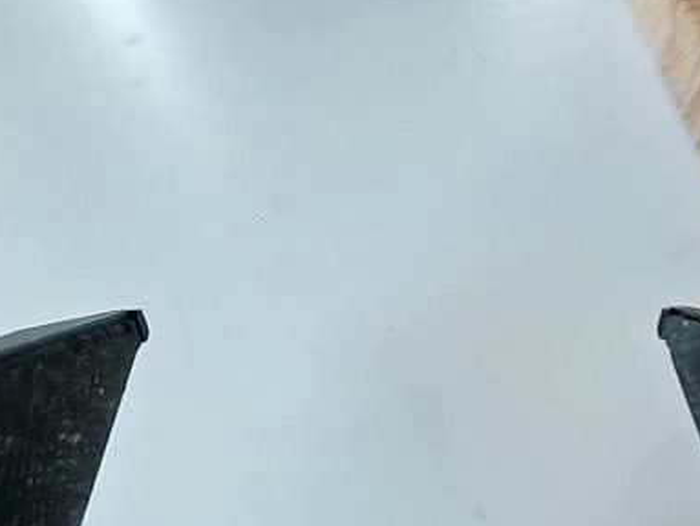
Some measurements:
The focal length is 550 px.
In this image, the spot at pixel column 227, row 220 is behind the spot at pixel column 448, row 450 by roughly 2.5 inches.
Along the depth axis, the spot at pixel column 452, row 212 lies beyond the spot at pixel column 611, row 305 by 1.2 inches.
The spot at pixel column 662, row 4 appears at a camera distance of 7.3 inches.
